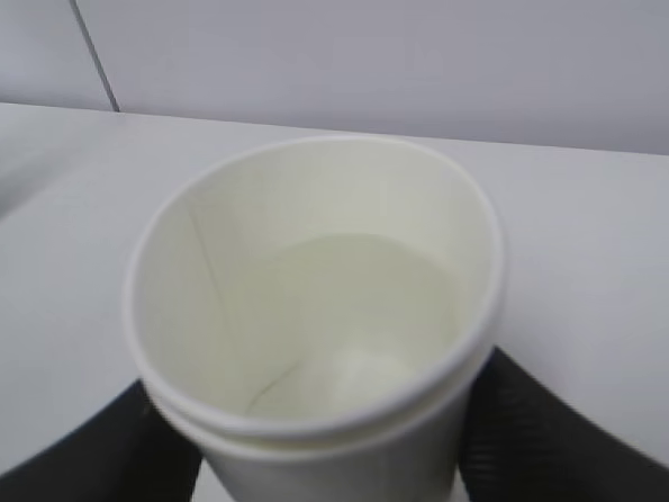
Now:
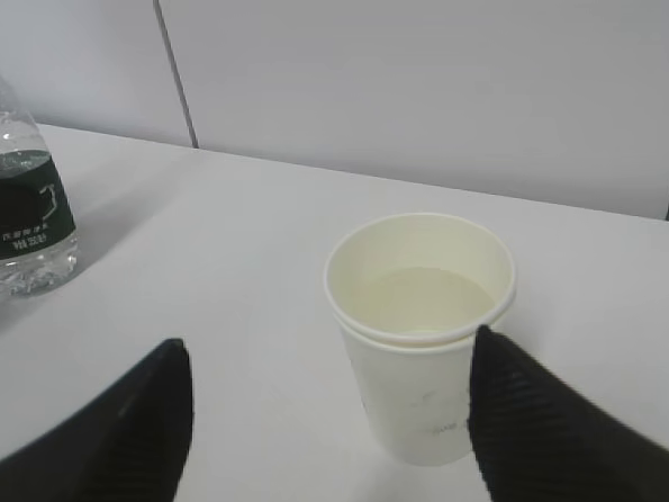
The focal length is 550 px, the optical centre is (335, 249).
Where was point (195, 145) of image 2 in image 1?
[115, 109]
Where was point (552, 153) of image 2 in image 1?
[565, 74]
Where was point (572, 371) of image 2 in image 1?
[620, 403]
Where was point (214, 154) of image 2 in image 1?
[135, 118]
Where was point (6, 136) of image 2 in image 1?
out of view
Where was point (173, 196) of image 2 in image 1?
[72, 170]
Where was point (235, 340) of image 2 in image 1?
[97, 368]
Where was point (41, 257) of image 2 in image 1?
out of view
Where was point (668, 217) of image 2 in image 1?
out of view
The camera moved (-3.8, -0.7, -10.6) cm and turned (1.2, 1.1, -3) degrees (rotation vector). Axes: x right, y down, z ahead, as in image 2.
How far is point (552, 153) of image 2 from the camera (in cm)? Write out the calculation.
Same point in image 1: (565, 74)
Lens distortion: small
With the camera's turn undone = (565, 74) rotated by (-1.2, -1.1, 3) degrees = (560, 100)
Parallax in y = 100 - 153 = -53 px
Pixels from centre = 100 - 249 = -149 px
Depth = (focal length * move down - pixels from centre * move ahead) / parallax = (550 * (-0.7) - (-149) * (-10.6)) / (-53) = (-385 - 1579.4) / (-53) = -1964.4 / (-53) = 37.1 cm
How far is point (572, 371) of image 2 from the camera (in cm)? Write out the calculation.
Same point in image 1: (620, 403)
Lens distortion: small
With the camera's turn undone = (620, 403) rotated by (-1.2, -1.1, 3) degrees = (600, 428)
Parallax in y = 428 - 371 = 57 px
Pixels from centre = 428 - 249 = 179 px
Depth = (focal length * move down - pixels from centre * move ahead) / parallax = (550 * (-0.7) - 179 * (-10.6)) / 57 = (-385 - (-1897.4)) / 57 = 1512.4 / 57 = 26.5 cm
